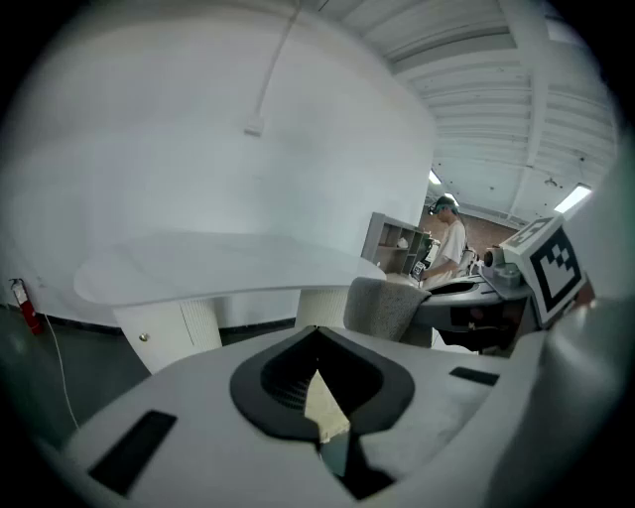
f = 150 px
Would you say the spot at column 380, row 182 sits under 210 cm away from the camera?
Yes.
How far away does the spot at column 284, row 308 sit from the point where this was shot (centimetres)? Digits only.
112.9
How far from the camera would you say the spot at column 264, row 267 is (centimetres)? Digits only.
48.8
